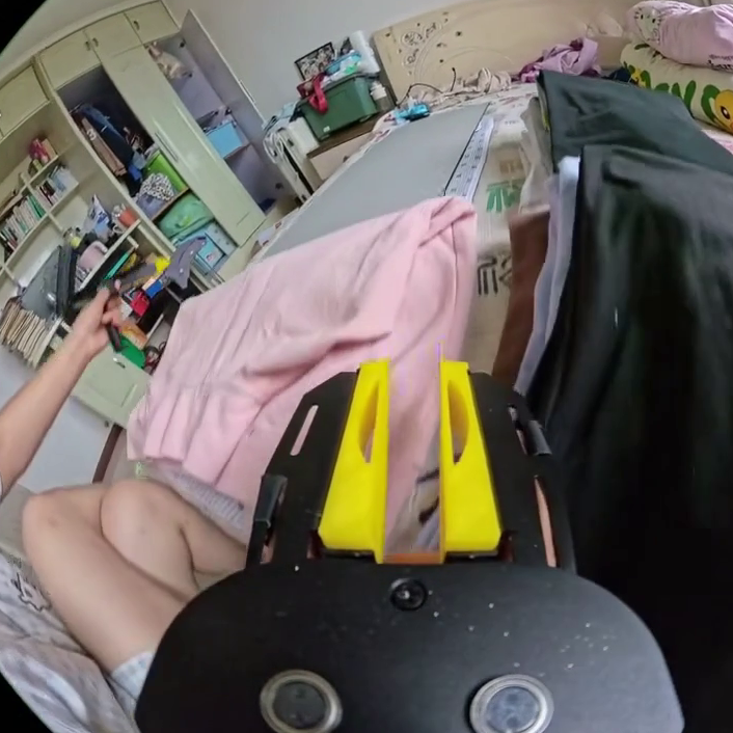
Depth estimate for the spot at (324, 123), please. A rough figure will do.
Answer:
1.46 m
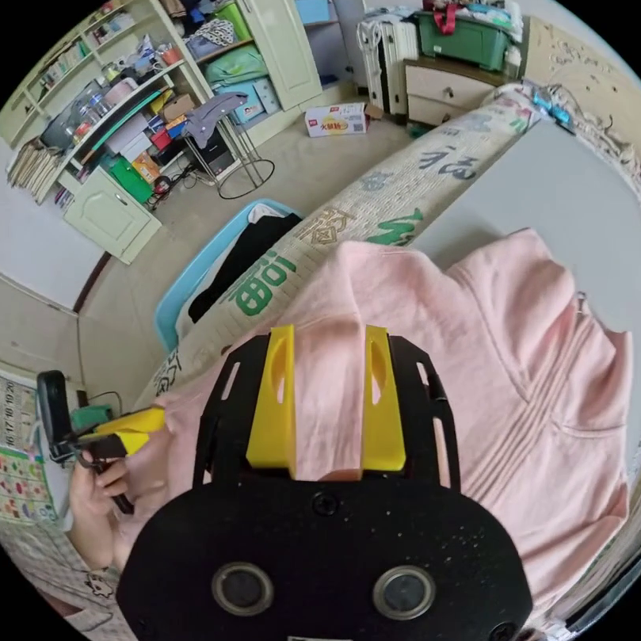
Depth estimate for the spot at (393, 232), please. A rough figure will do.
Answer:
0.24 m
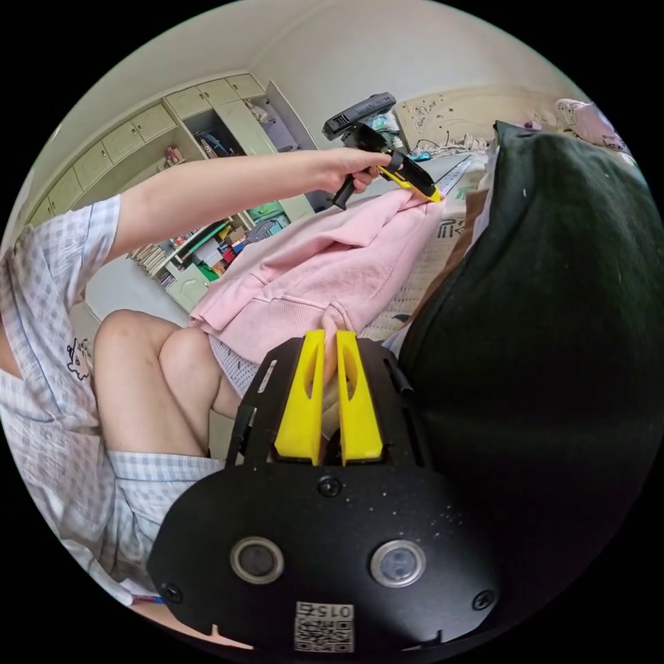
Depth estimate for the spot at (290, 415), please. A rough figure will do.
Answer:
0.07 m
